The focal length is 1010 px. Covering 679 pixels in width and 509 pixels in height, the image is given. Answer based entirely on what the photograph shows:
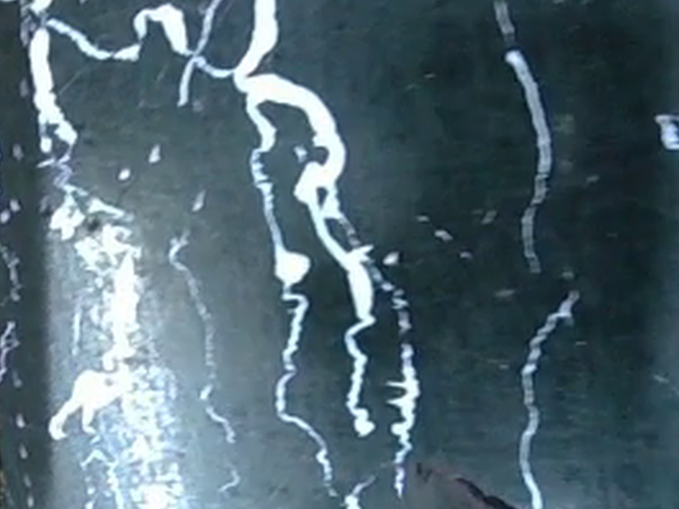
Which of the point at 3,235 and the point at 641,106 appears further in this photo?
the point at 3,235

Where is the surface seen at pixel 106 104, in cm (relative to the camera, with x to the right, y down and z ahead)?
(-5.2, -3.4, 22.5)

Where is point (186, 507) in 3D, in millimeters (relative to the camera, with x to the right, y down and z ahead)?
(-36, 60, 232)

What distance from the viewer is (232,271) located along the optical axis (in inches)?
8.87

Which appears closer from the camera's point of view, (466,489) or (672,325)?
(466,489)

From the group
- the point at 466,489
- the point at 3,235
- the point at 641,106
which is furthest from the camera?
the point at 3,235

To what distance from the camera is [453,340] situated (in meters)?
0.220

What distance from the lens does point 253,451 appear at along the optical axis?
0.229 m

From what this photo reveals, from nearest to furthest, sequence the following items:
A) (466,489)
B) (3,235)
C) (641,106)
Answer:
1. (466,489)
2. (641,106)
3. (3,235)

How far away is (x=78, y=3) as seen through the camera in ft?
0.736

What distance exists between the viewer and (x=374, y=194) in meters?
0.219

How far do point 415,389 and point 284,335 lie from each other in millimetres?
31

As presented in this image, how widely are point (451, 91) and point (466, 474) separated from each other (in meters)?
0.082

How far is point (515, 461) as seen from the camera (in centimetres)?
22.1

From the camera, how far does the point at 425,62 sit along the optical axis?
21.6 centimetres

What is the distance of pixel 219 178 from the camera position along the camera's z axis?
0.733ft

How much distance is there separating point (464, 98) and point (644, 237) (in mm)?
46

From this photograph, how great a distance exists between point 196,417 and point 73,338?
1.38 inches

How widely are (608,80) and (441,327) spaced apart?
5.9 centimetres

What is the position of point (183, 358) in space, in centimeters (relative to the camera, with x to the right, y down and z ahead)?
(-3.6, 2.4, 22.9)

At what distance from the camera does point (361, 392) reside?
0.224 metres

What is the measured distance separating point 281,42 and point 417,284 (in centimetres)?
5.9

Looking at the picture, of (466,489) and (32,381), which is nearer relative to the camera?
(466,489)
